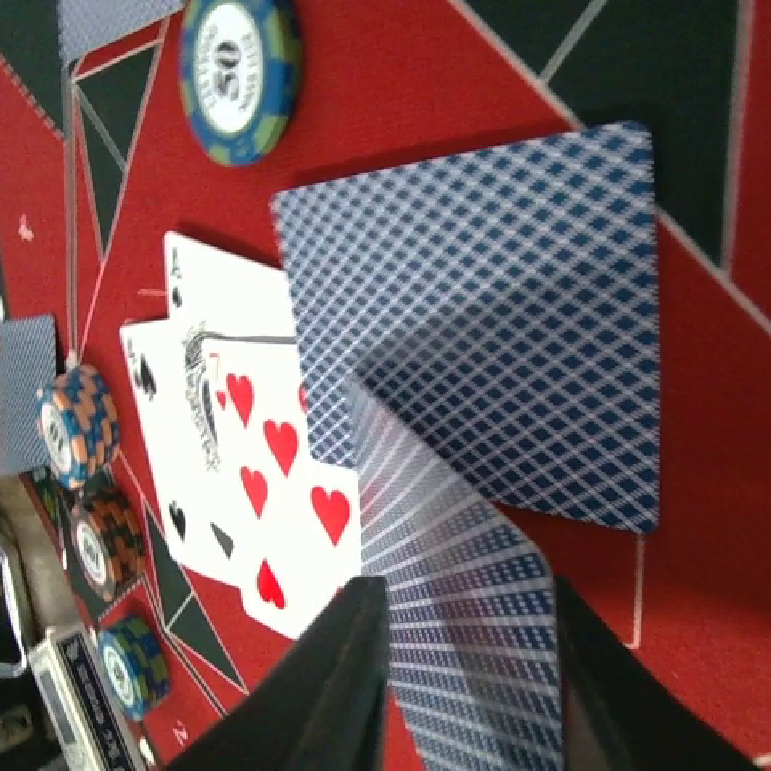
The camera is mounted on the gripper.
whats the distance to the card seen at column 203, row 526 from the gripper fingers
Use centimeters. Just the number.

13.4

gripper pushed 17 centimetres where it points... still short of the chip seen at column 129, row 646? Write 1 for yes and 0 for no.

0

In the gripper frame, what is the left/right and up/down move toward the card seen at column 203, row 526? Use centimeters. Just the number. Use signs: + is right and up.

[-8.1, -5.5]

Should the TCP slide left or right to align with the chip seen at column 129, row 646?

left

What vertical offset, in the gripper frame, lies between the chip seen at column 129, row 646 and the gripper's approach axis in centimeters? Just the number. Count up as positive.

-12.9

